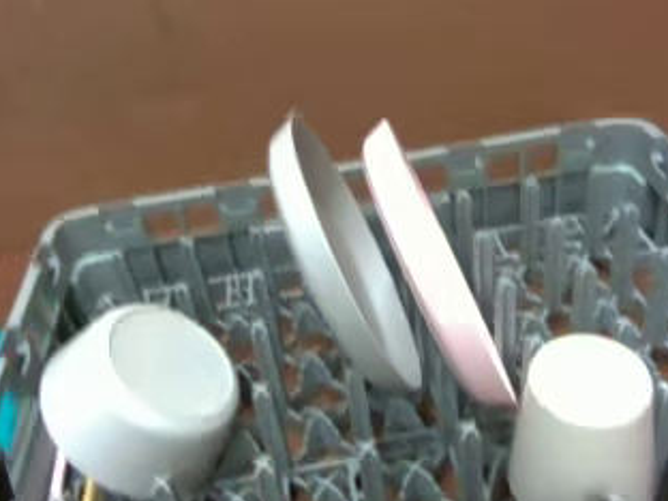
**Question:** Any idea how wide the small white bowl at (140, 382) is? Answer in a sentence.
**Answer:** The real width of the small white bowl at (140, 382) is roughly 107mm.

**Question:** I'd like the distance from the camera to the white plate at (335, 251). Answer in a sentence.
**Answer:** The distance from the camera to the white plate at (335, 251) is 351mm.

